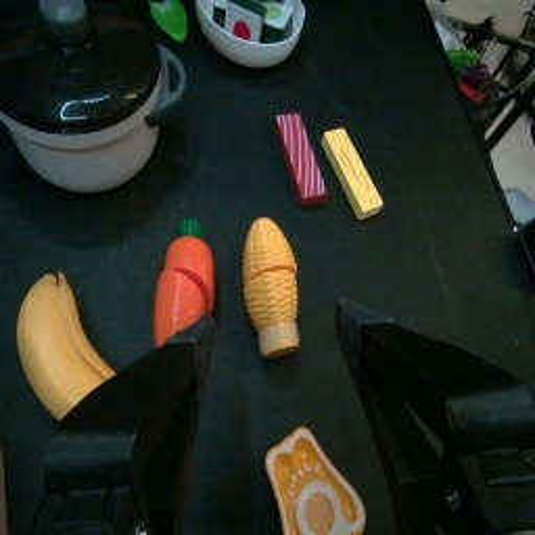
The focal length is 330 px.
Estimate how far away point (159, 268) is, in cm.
24.1
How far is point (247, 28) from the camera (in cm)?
31.7
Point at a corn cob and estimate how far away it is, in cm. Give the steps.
Pixel: (272, 283)
Opposite edges: (243, 288), (297, 288)
Span in pixels = 297 - 243 = 54 px
Actual span ≈ 3.7 cm
Depth = focal length × actual span / span in pixels = 330 × 3.7 / 54 = 22.6 cm
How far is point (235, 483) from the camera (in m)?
0.203
